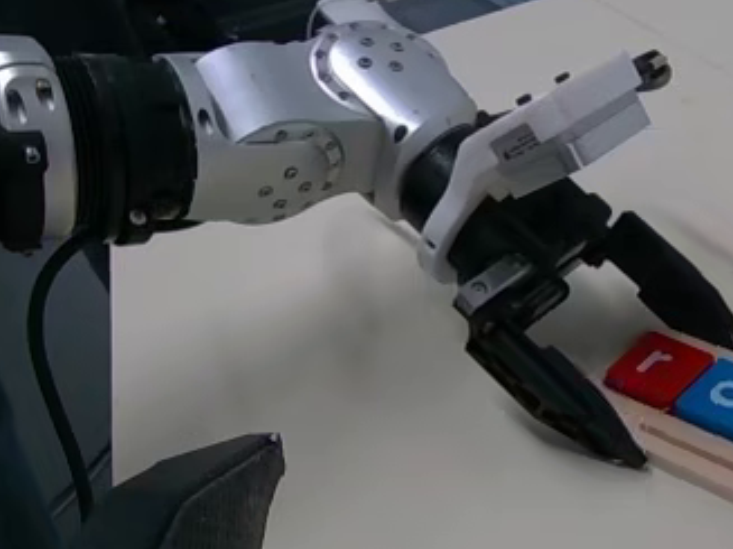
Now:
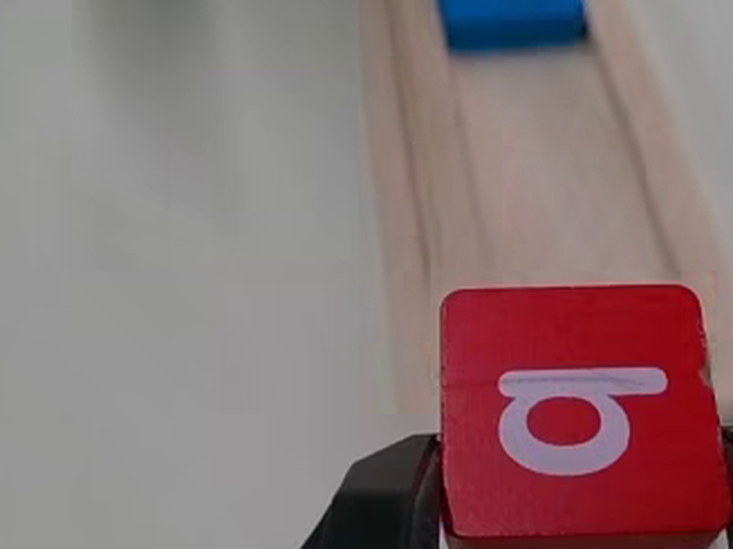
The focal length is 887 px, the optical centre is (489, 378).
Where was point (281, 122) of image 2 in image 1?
out of view
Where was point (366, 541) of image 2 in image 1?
on the gripper
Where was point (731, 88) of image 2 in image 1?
out of view
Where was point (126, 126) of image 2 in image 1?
out of view
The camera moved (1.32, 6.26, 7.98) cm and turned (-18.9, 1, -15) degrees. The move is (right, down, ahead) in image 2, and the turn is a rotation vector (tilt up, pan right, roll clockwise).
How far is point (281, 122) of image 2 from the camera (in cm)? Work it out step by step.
Same point in image 1: out of view, so can't triangulate
Depth ~ 18.3 cm
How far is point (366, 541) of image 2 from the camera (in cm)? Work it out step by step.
Same point in image 1: it moves with the camera, so can't triangulate
Depth ~ 7.4 cm
